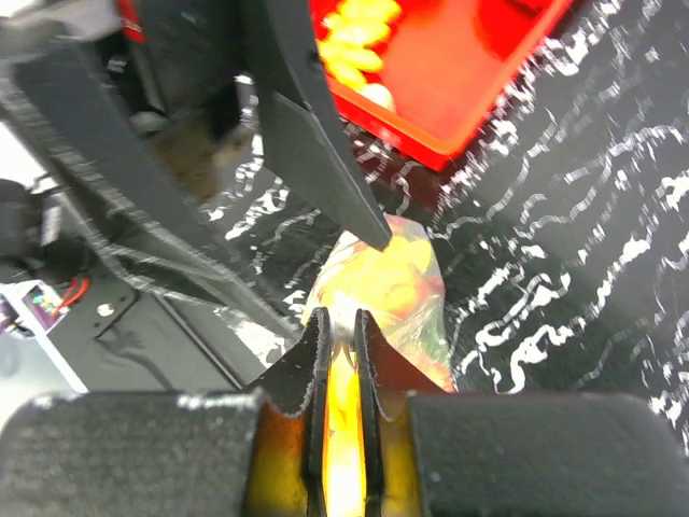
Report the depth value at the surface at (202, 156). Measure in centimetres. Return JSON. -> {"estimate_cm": 17.8}
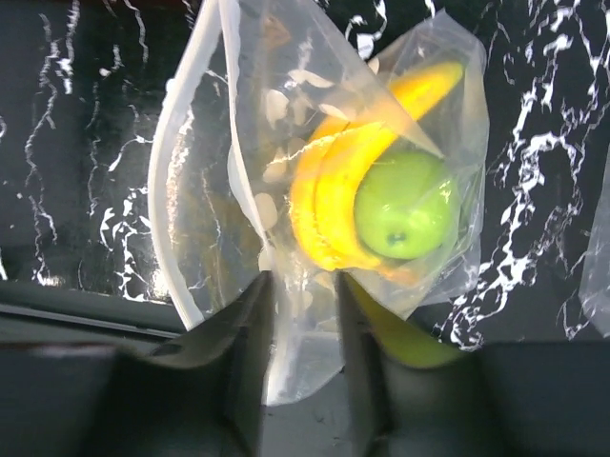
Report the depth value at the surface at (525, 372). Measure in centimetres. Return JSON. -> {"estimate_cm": 3.3}
